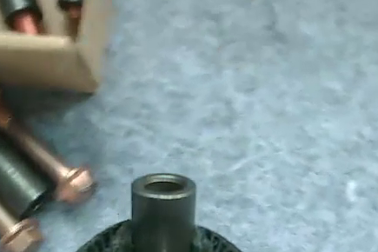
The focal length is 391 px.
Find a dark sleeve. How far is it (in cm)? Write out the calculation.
Location: (162, 207)
Endpoints: (132, 239), (193, 239)
Apparent size = 193 - 132 = 61 px
Real size ~ 1.7 cm
Depth = focal length * real size / apparent size = 391 * 1.7 / 61 = 10.9 cm
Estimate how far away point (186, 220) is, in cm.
10.8
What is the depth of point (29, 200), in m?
0.162
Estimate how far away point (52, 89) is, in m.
0.183
